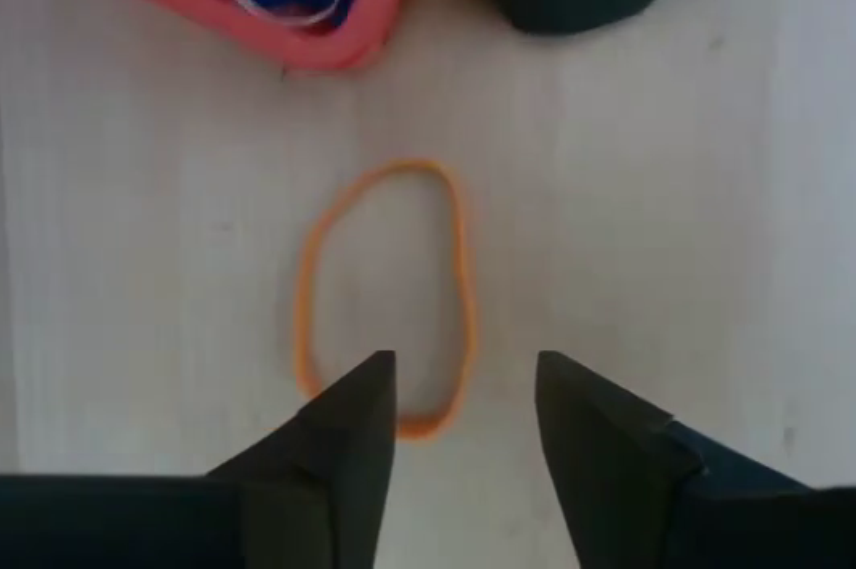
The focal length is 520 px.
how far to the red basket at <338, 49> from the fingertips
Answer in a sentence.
Measured at the fingertips, my distance to the red basket at <338, 49> is 3in.

